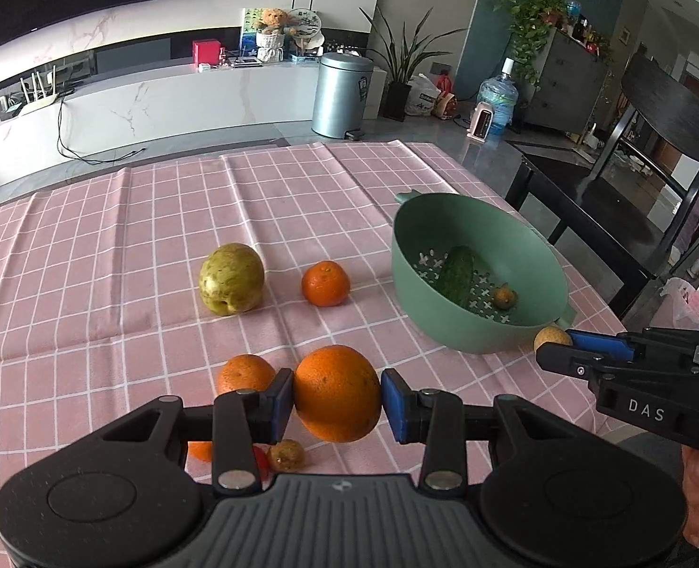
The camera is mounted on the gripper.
Give the 3D distance separating the point at (318,44) and the point at (221,68). No need to be exact.
Answer: 0.6 m
Give the 3D distance separating the point at (312,308) and the point at (243,144). No need to be exact.
Answer: 1.4 m
Give the 3D distance separating the point at (281,297) and the point at (507,188). No need to be exact.
Answer: 1.7 m
At what distance from the camera does the point at (318,44) appear? No need to be exact.
Answer: 1.6 m
Quick one: depth of the point at (221,68)? No need to be exact.
Answer: 1.3 m
depth of the point at (507,188)
No need to be exact.
Answer: 1.6 m
What's the range from the camera to the point at (468,207)? No need to be exact.
Answer: 0.4 m
Which object lies further away from the lens, the point at (243,144) or the point at (312,308)?
Answer: the point at (243,144)
